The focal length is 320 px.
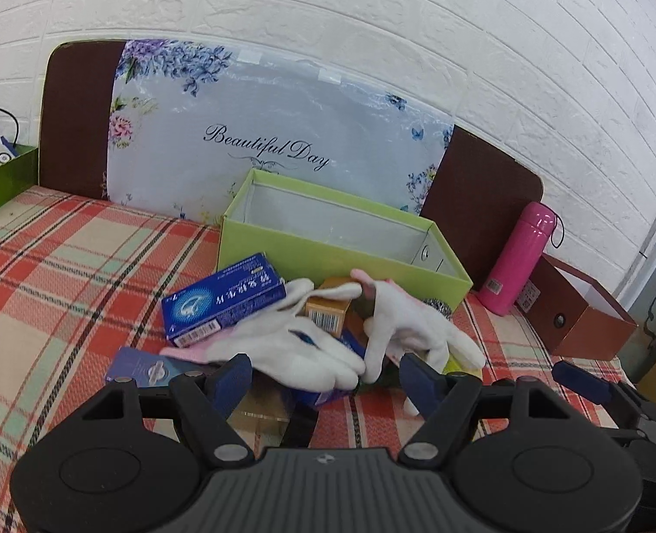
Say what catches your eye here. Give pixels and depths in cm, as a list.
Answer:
- small orange box (330, 310): 24.3 cm
- plaid-covered bench (70, 264): 28.0 cm
- white glove (295, 351): 19.1 cm
- blue carton (223, 299): 26.2 cm
- open green box (343, 260): 31.7 cm

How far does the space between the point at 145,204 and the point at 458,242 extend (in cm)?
50.4

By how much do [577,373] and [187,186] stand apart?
0.503 m

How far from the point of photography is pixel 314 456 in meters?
0.057

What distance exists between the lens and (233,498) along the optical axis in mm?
44

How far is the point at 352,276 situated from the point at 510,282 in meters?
0.312

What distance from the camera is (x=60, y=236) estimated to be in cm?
31.0

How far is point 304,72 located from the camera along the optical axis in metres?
0.358

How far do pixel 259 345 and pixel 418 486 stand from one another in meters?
0.160

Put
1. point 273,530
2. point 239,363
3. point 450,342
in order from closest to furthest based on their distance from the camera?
point 273,530 < point 239,363 < point 450,342

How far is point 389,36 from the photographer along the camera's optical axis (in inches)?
13.87

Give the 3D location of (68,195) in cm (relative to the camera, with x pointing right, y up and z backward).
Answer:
(-42.5, 12.2, -39.3)

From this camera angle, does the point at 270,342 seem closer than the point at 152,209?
Yes

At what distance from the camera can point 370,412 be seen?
27.0 centimetres

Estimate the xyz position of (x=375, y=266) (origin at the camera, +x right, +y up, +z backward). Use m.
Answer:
(0.048, 0.001, -0.321)

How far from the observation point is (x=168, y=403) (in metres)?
0.085

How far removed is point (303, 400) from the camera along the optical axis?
0.237 m

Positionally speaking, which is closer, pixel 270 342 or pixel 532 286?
pixel 270 342
